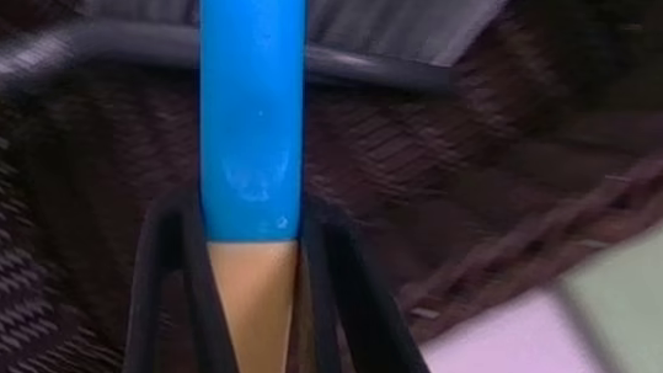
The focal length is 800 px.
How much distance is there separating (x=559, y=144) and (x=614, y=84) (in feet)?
0.098

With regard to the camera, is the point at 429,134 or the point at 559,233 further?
the point at 429,134

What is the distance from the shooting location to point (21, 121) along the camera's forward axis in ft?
1.106

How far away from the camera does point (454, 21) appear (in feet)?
0.898

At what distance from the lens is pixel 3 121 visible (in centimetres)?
33.3

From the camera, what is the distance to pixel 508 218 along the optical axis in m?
0.229

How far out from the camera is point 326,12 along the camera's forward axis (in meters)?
0.265

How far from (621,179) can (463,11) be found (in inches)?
3.46

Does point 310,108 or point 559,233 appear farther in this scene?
point 310,108

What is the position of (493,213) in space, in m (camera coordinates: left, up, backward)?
(-0.045, -0.008, -0.240)

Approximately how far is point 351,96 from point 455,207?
67 millimetres

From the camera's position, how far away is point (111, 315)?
0.323m

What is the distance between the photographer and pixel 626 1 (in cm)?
28.7

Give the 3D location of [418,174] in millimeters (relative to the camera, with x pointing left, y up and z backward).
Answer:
(-31, 4, -307)

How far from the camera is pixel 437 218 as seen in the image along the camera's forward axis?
0.276 metres

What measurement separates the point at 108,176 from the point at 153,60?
9.1cm

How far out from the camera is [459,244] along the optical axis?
0.232 m

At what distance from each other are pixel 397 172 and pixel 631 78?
8.3 cm

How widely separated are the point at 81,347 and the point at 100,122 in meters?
0.097

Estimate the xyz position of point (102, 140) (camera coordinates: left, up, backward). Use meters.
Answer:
(0.099, 0.020, -0.333)
